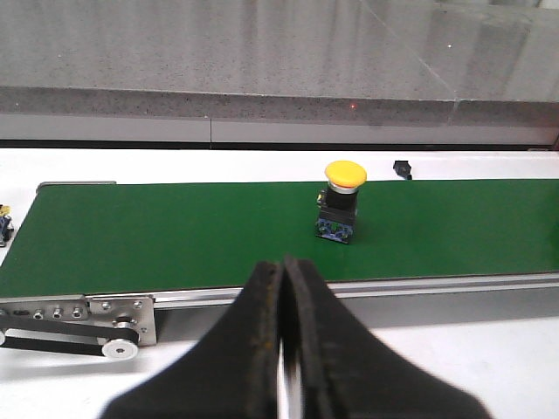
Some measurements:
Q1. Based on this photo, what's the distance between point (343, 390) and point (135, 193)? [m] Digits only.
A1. 0.425

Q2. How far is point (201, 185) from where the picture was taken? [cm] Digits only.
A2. 47.3

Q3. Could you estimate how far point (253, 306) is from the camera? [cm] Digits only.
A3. 9.1

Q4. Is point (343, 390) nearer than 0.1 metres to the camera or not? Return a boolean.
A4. True

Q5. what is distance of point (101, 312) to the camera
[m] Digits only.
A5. 0.354

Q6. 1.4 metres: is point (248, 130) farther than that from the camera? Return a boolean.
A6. False

